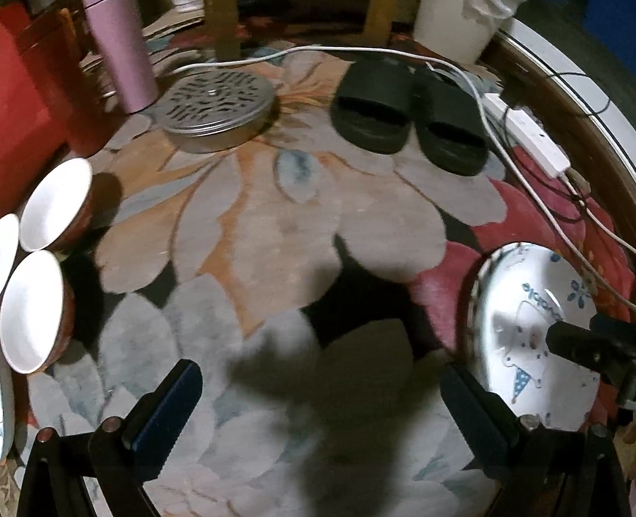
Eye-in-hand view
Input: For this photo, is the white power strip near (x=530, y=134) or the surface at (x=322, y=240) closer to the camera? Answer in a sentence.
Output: Of the white power strip near (x=530, y=134) and the surface at (x=322, y=240), the camera is closer to the surface at (x=322, y=240).
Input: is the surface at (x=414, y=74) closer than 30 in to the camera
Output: yep
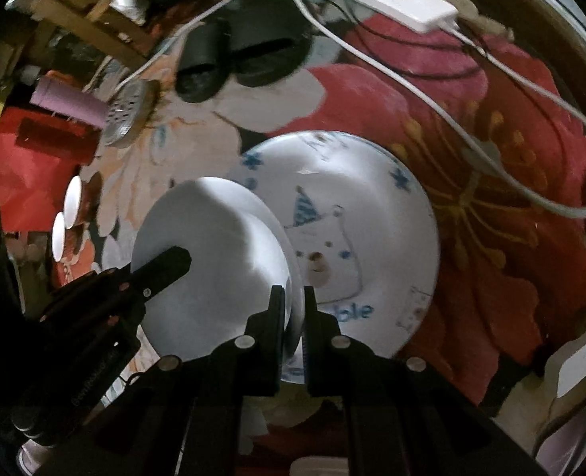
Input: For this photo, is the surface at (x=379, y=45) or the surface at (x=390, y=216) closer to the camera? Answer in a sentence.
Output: Of the surface at (x=379, y=45) and the surface at (x=390, y=216), the camera is closer to the surface at (x=390, y=216).
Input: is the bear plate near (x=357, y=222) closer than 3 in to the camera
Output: nope
